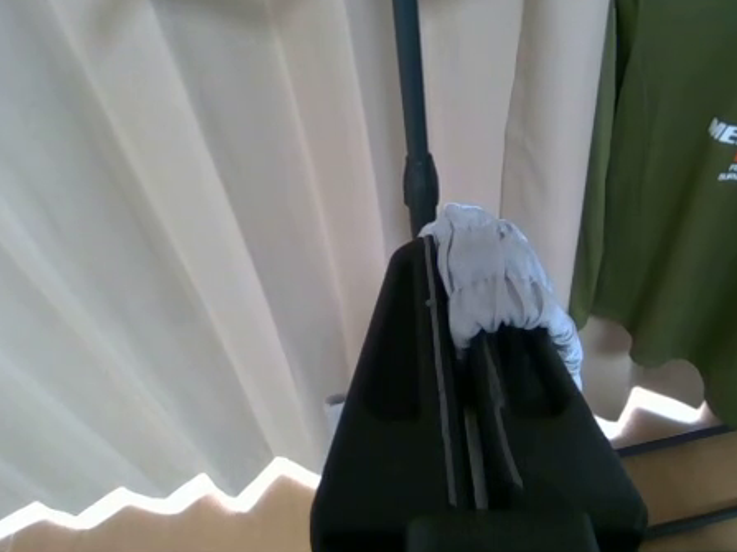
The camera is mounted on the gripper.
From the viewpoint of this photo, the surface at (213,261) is 76.8 centimeters away.
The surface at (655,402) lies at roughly 109.0 centimeters from the camera.
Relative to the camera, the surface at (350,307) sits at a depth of 91.1 centimeters.
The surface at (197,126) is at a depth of 59.3 centimeters.
